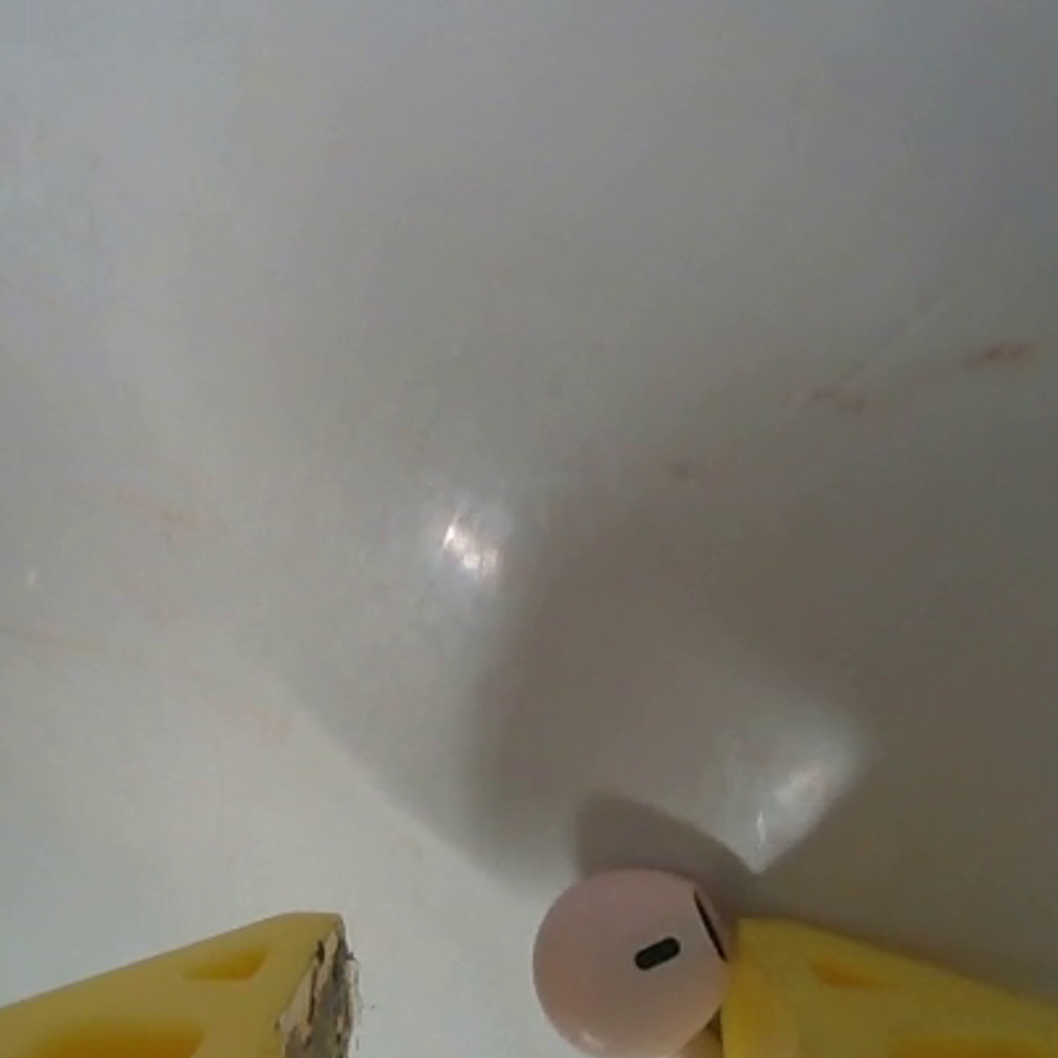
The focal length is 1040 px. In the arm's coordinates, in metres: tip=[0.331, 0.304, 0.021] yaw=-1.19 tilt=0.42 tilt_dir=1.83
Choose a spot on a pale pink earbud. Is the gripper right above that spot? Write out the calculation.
Pale pink earbud: pixel (629, 948)
Where the gripper would land: (537, 961)
Offset right in the picture: about 0.010 m
Offset up in the picture: about 0.008 m
Picture right, in the arm's axes = (cos(yaw), sin(yaw)) = (cos(-1.19), sin(-1.19)) = (0.372, -0.928)
Picture up, in the arm's axes = (-sin(yaw), cos(yaw)) = (0.928, 0.372)
Move = offset right * picture right + offset up * picture up = 0.010 * (0.372, -0.928) + 0.008 * (0.928, 0.372) = (0.011, -0.006) m
New position = tip + move = (0.331, 0.304) + (0.011, -0.006) = (0.342, 0.298) m
Length of the move = sqrt(0.011^2 + (-0.006)^2) = 0.013 m
Lined up (within 0.02 m)? 0.013 < 0.02, so yes
